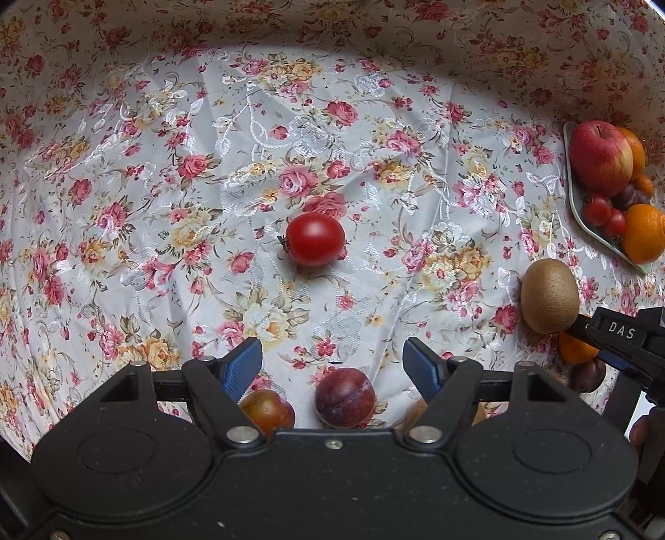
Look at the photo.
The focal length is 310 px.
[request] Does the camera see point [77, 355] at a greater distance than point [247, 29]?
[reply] no
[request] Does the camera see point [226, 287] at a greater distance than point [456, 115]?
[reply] no
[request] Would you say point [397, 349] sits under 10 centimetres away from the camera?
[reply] no
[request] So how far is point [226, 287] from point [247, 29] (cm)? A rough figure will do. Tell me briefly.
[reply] I'd say 25 centimetres.
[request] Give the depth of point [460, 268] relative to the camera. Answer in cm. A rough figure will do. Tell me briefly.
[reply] 21 centimetres from the camera.
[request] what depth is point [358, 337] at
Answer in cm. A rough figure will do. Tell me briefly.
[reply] It's about 20 centimetres away.
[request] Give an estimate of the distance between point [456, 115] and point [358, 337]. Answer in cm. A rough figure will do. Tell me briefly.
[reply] Roughly 21 centimetres.
